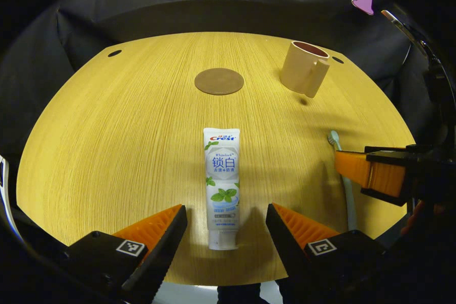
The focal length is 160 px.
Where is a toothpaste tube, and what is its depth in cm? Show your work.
Pixel: (221, 186)
Edge pixels: (206, 189), (239, 189)
Apparent size = 239 - 206 = 33 px
Real size ≈ 3.0 cm
Distance = focal length × real size / apparent size = 160 × 3.0 / 33 = 14.5 cm
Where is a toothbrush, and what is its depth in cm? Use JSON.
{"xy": [349, 200], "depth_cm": 14.8}
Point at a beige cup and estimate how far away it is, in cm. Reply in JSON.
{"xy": [304, 73], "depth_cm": 22.0}
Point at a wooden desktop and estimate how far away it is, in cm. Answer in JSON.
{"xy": [118, 125], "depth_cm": 19.2}
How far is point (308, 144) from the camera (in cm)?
19.7
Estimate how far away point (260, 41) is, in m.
0.407
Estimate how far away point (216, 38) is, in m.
0.394
